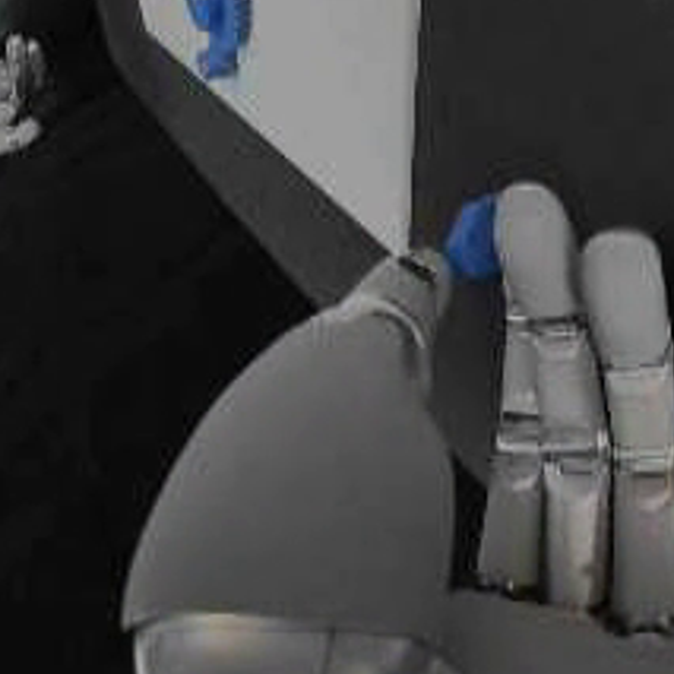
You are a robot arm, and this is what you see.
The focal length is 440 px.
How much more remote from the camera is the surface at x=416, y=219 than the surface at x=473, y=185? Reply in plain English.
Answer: The distance from the camera to the surface at x=416, y=219 exceeds that to the surface at x=473, y=185 by 3.8 cm.
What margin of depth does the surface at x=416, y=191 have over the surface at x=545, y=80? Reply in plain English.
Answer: Relative to the camera, the surface at x=416, y=191 is deeper than the surface at x=545, y=80 by 7.4 cm.
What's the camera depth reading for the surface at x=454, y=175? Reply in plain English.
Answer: Looking through the camera, the surface at x=454, y=175 is about 15.8 cm away.
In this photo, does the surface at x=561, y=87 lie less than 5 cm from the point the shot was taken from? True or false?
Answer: false
